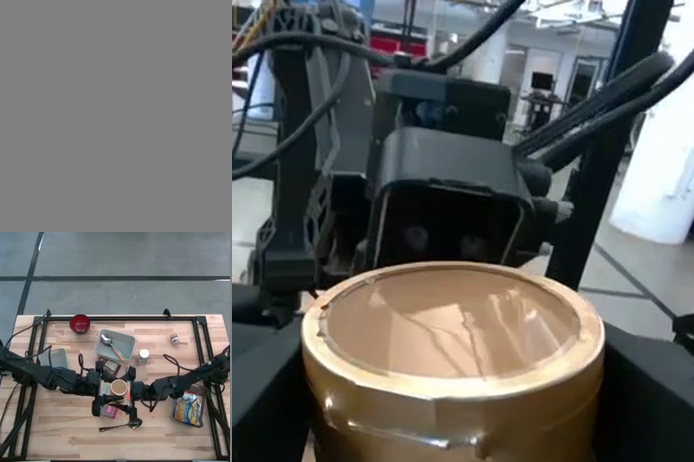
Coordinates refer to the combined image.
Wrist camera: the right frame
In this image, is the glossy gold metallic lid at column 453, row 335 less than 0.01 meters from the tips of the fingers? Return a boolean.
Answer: false
